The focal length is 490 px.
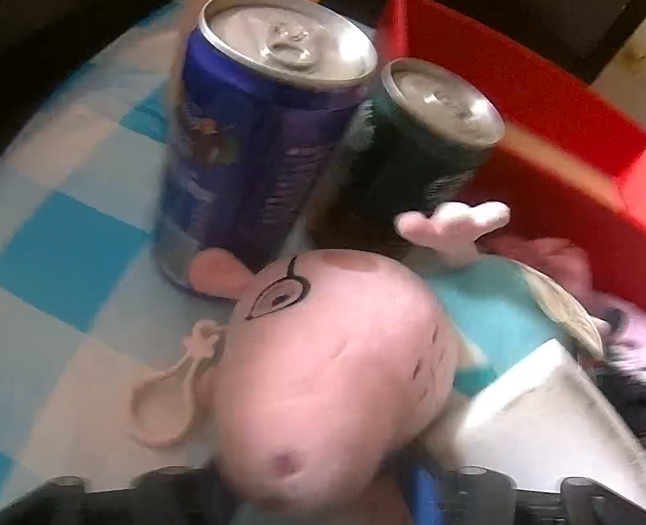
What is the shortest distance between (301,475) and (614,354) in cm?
17.6

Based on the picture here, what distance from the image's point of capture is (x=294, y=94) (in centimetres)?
12.4

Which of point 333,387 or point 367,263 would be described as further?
point 367,263

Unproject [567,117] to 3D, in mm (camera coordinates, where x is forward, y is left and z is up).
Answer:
(392, -217, 137)

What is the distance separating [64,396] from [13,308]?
0.043 metres

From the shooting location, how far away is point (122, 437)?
156 millimetres

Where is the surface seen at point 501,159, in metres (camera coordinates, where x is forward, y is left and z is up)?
(0.237, -0.090, 0.055)

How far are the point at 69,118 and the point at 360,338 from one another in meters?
0.213

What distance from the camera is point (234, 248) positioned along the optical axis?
17.1cm

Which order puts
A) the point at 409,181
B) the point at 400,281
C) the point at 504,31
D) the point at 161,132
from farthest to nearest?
1. the point at 504,31
2. the point at 161,132
3. the point at 409,181
4. the point at 400,281

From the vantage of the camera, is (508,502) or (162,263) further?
(162,263)

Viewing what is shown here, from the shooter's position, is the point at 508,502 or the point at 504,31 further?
the point at 504,31

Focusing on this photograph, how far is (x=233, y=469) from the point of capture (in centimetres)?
10.7

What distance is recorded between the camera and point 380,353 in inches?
4.35

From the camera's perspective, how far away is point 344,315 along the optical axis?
0.120 m

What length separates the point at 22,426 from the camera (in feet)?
0.471

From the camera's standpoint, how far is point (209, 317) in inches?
7.74

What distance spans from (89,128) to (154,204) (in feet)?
0.216

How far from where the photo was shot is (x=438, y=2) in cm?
76.3

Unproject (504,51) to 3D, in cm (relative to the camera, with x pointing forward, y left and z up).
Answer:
(35.9, -14.6, 17.7)

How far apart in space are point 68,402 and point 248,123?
11.5 centimetres

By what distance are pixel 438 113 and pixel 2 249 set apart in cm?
18.6

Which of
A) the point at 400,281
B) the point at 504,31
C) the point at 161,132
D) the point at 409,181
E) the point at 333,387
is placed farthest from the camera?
the point at 504,31
